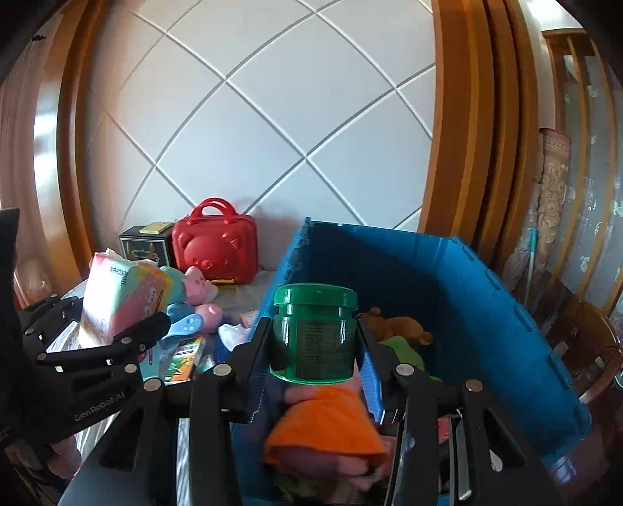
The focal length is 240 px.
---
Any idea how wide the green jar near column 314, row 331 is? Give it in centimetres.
Around 3.9 centimeters.
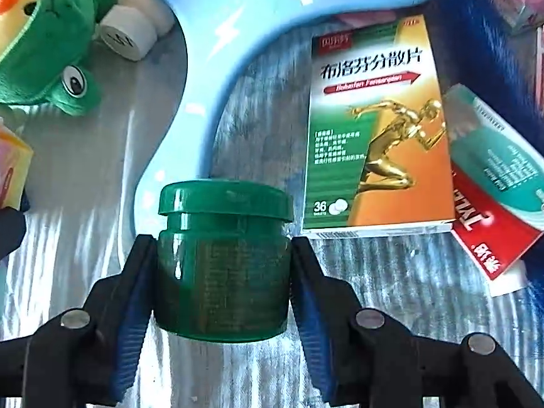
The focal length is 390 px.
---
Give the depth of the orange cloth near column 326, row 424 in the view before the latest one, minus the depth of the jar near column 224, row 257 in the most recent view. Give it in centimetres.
10.2 centimeters.
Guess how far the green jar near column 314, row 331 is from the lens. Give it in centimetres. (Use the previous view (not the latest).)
Around 9.9 centimeters.
